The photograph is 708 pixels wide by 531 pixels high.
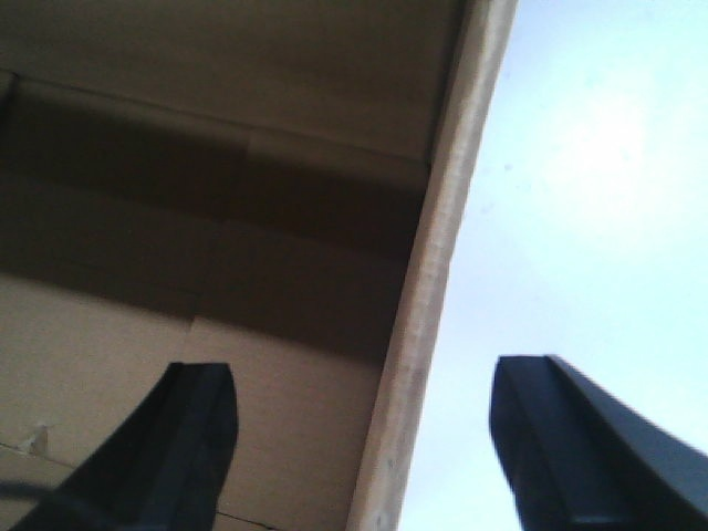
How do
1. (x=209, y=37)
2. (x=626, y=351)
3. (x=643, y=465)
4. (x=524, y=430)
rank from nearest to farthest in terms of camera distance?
(x=643, y=465) < (x=524, y=430) < (x=209, y=37) < (x=626, y=351)

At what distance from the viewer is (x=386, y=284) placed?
1.149ft

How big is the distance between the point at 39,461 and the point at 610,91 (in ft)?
1.539

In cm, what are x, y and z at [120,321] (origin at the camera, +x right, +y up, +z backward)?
(-15.3, -4.9, -36.2)

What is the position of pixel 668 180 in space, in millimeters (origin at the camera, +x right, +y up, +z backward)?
(228, 48, -406)

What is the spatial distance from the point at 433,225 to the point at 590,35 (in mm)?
387

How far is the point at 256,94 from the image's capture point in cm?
34.8

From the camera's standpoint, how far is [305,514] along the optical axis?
324 millimetres

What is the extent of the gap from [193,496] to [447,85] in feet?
0.828

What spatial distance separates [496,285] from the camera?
39.2 centimetres

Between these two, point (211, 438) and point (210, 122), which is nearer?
point (211, 438)

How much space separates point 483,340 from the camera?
1.256 feet

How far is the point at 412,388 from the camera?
126 mm

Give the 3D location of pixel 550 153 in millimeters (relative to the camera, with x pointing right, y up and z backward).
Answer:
(146, 70, -416)

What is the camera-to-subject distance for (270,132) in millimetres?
388

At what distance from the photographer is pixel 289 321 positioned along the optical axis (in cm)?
35.4

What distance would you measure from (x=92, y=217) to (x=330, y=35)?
223 mm

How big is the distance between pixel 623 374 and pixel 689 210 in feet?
0.425

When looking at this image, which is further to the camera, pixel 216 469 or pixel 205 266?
pixel 205 266

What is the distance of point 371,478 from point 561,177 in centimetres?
33.3

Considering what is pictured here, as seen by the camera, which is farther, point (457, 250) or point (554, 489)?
point (457, 250)

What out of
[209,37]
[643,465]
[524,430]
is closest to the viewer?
[643,465]

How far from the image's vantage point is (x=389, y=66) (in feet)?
0.937
